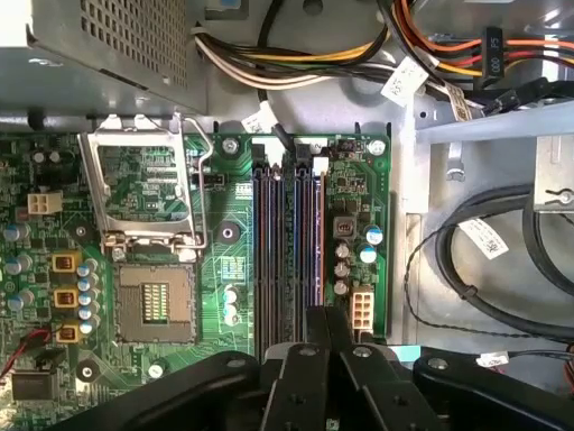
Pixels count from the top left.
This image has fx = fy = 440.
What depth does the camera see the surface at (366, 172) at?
21.8 centimeters

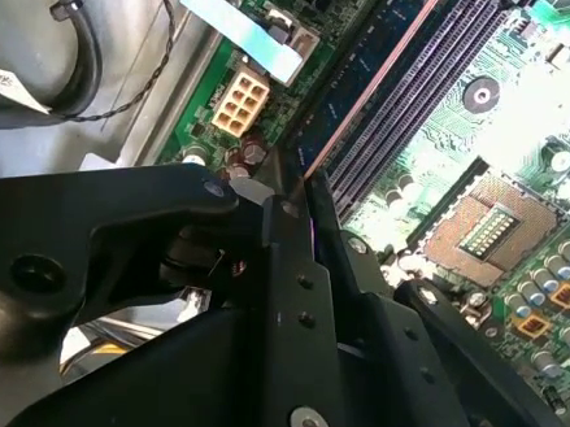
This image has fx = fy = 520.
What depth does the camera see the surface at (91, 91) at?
16.5 centimeters

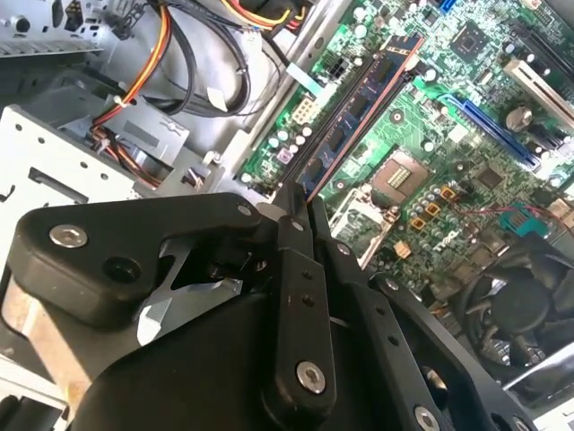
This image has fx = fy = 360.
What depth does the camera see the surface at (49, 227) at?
6.8 centimeters

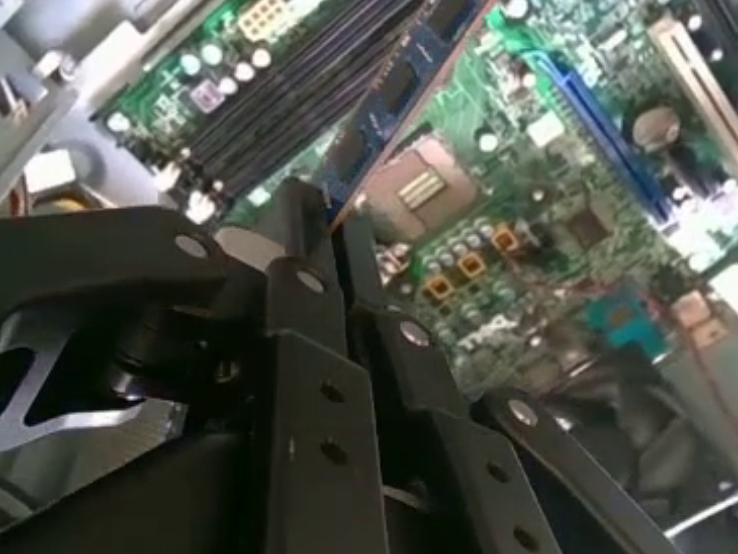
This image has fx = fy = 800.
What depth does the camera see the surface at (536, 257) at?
38.6 centimeters

